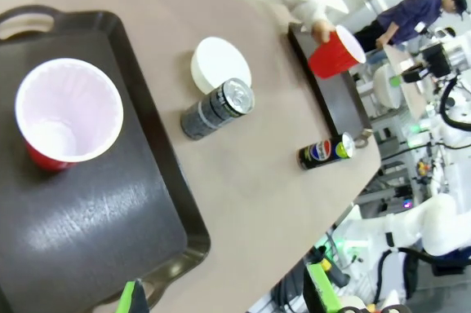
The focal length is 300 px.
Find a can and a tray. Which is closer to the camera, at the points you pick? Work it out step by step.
Can: at (232, 100), depth ≈ 36.2 cm
Tray: at (56, 243), depth ≈ 29.4 cm
Depths: 29.4 < 36.2
Closer to the camera: tray
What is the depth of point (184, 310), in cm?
37.1
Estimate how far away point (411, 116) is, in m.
2.14
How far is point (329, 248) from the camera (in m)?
0.85
